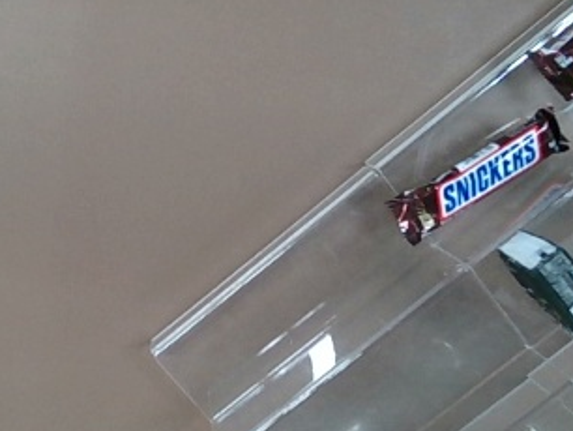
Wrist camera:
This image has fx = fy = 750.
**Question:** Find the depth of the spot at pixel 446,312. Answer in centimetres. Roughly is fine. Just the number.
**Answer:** 63

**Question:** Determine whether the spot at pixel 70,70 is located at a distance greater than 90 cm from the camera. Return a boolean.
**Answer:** False

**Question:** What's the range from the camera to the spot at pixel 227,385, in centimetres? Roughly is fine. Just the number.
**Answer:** 61

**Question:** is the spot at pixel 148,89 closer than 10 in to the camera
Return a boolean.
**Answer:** False

